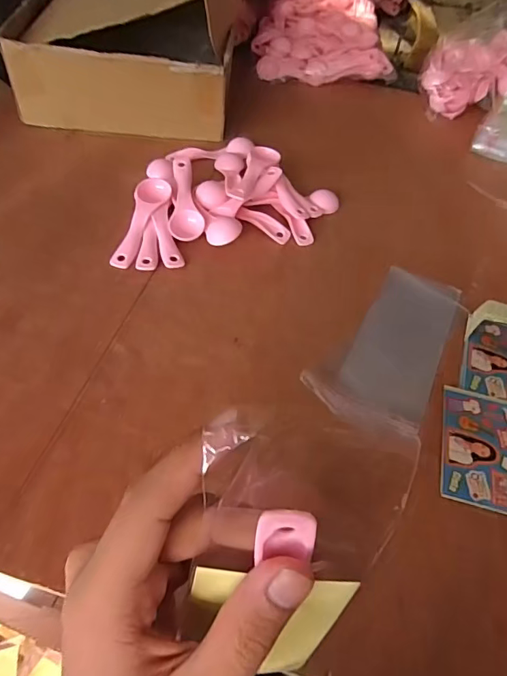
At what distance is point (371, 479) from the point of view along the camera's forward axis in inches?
13.05

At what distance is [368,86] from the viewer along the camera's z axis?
2.429 feet

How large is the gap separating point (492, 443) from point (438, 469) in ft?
0.167

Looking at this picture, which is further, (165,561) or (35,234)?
(35,234)

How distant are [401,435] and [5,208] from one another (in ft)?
1.465

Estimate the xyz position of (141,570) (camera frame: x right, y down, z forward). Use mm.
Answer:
(-35, 72, 145)

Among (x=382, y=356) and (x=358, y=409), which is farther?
(x=382, y=356)

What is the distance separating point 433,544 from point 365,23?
0.814 metres

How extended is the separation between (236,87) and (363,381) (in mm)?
563

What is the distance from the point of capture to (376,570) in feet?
0.974

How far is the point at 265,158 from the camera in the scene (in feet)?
1.738

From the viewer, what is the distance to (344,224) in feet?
1.688

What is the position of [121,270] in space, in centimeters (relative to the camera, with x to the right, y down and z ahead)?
(-12.6, -6.5, 44.5)

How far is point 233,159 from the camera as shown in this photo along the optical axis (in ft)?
1.874

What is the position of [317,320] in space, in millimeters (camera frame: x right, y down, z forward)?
(59, -16, 427)

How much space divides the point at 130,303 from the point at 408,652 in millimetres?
329

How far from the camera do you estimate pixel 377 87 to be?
0.740 metres

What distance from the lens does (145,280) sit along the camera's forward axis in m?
0.440

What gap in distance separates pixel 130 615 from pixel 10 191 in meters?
0.486

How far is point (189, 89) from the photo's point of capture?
0.570 m

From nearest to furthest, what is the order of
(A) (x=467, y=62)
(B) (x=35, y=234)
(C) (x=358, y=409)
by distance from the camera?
(C) (x=358, y=409) < (B) (x=35, y=234) < (A) (x=467, y=62)

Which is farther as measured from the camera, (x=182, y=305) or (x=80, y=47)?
(x=80, y=47)

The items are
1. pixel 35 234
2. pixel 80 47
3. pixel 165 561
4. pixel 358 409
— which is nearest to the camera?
pixel 165 561
